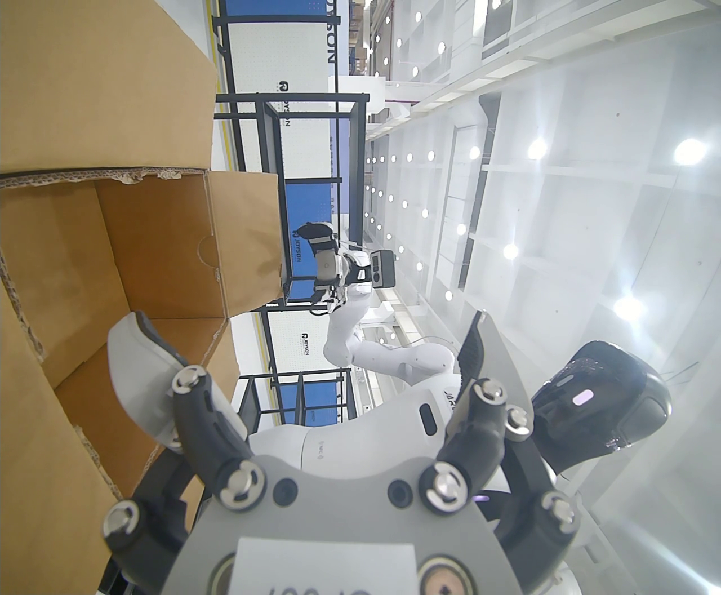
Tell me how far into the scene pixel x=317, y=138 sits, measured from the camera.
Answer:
approx. 2.756 m
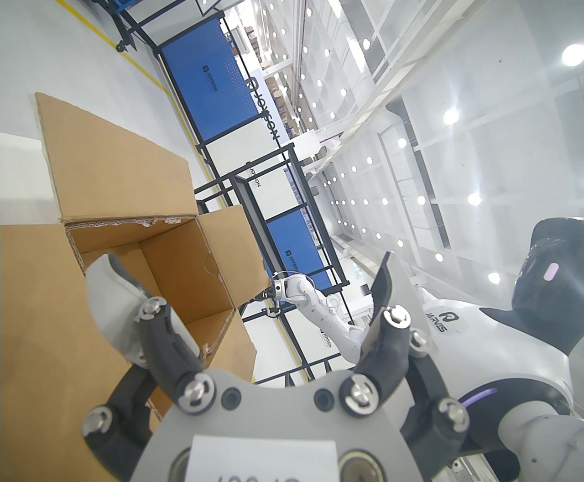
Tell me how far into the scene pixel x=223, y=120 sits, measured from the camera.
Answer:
approx. 3.054 m
